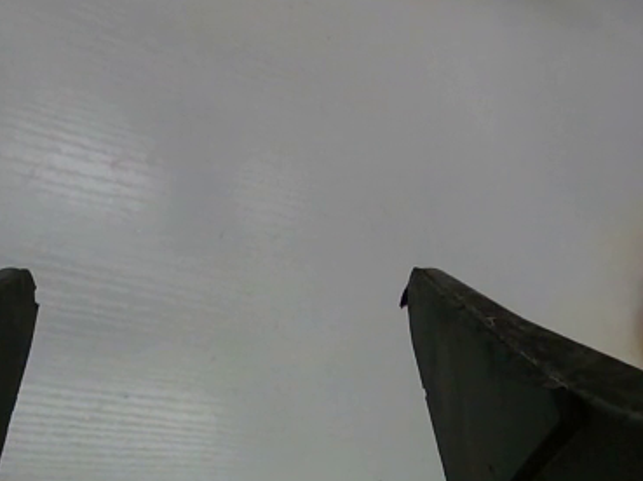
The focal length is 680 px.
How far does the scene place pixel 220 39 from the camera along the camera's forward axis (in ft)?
0.991

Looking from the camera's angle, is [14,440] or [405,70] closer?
[14,440]

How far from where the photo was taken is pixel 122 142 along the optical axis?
0.899ft

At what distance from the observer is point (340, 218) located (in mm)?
358

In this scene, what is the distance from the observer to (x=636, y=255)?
577mm

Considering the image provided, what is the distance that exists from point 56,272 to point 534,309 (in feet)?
1.101

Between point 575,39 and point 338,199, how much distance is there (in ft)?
0.838

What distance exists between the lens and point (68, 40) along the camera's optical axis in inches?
10.05

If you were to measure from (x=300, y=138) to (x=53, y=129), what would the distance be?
126mm

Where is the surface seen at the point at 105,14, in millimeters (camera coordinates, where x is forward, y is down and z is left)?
(265, -92, 88)

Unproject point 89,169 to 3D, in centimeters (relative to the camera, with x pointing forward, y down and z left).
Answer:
(26.5, -2.8, 9.3)

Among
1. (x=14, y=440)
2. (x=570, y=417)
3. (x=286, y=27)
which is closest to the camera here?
(x=570, y=417)

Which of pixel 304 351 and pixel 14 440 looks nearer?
pixel 14 440

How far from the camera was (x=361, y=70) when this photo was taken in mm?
362

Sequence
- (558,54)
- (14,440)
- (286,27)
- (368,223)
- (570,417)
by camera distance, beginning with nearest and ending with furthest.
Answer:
(570,417)
(14,440)
(286,27)
(368,223)
(558,54)

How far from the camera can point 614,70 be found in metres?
0.538

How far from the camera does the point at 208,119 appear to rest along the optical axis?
30.1 centimetres

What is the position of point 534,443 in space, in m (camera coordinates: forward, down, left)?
(0.091, 0.026, -0.027)

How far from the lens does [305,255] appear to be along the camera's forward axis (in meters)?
0.344

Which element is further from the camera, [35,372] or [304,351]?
[304,351]

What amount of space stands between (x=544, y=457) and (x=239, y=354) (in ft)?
0.799

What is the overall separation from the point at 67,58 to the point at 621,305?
0.470m

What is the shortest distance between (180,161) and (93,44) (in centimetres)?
6.1
